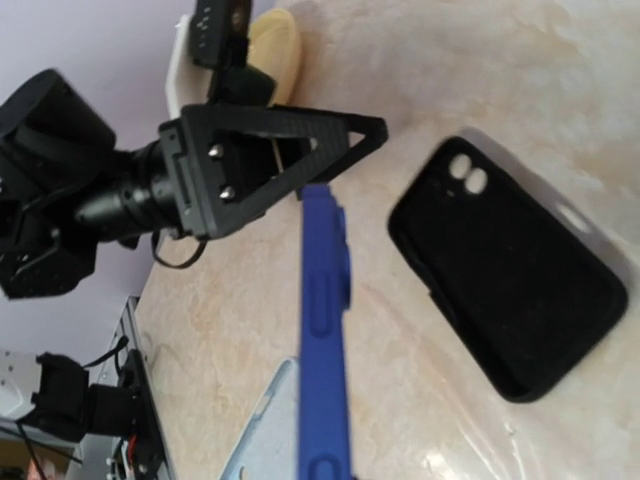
how far is it the surface at (34, 143) to the surface at (262, 59)
Give it in centimeters.
37.1 cm

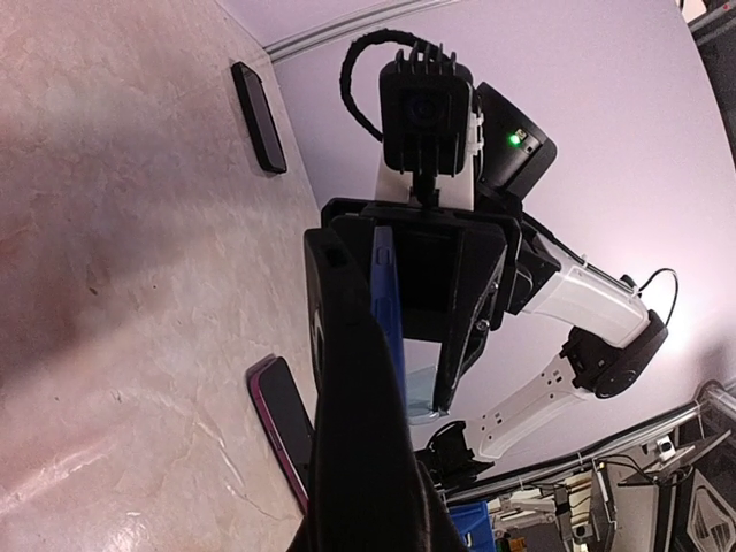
how far is it the surface at (490, 472) to the surface at (67, 500)
Give it in centimeters.
89.1 cm

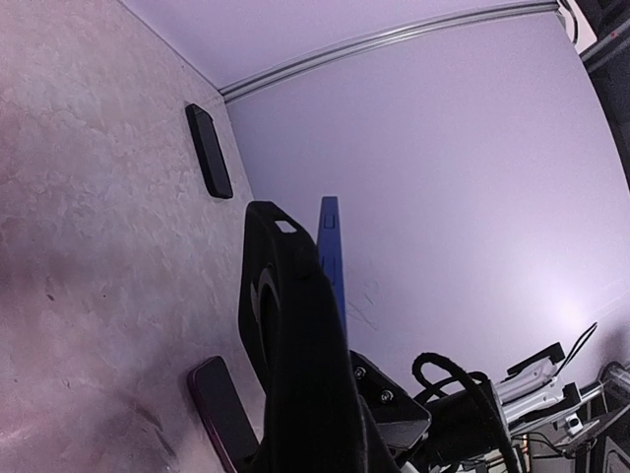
how far is it the surface at (345, 75) to the surface at (189, 37)
Give it in centimeters.
37.8 cm

